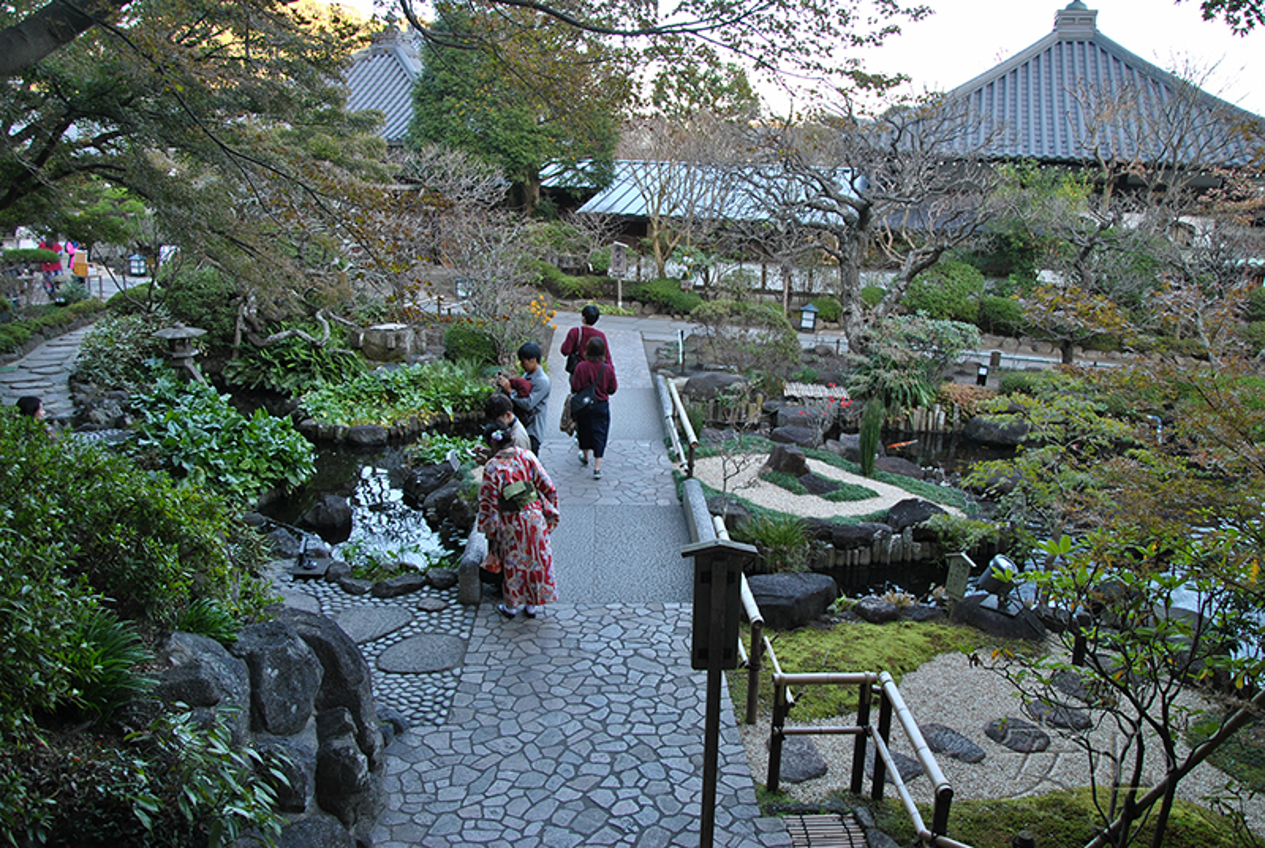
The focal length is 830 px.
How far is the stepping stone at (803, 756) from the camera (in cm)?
500.4
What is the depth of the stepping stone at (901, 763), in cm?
509.8
